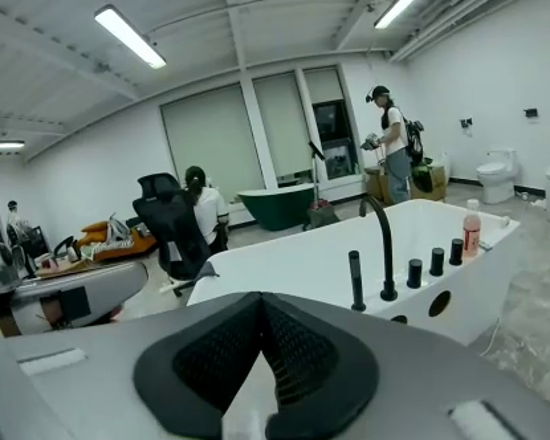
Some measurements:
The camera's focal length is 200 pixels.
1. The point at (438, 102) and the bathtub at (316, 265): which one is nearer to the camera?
the bathtub at (316, 265)
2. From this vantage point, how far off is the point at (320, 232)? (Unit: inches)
46.2 in
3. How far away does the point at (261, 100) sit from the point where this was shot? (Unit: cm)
302.7 cm
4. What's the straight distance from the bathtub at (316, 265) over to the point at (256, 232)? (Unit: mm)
2055 mm
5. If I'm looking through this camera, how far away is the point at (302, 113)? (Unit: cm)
313.4 cm
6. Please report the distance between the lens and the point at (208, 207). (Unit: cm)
146.3 cm
